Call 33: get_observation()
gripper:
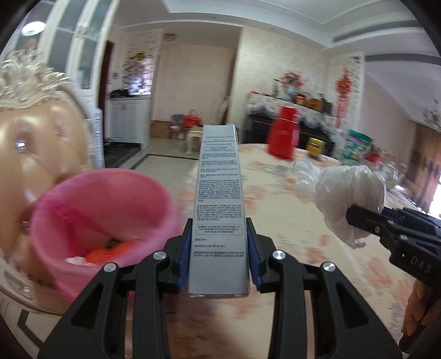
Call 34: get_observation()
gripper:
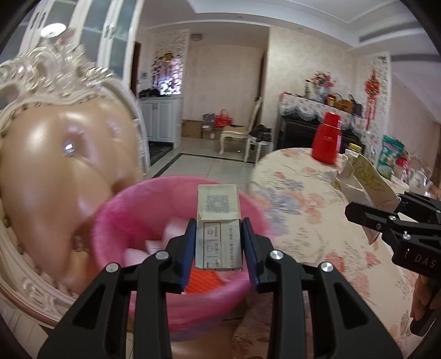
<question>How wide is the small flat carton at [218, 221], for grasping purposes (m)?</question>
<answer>Maybe 0.029 meters.</answer>
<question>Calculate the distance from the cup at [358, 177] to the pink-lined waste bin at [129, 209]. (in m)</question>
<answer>Straight line: 0.319 meters.</answer>
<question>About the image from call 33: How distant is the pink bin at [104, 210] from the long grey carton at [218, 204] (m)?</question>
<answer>It's about 0.319 meters.</answer>
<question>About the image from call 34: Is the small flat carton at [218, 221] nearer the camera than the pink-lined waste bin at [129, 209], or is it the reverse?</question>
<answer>The small flat carton sits closer.</answer>
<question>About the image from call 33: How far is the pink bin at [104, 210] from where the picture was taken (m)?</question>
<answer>0.308 meters, roughly.</answer>
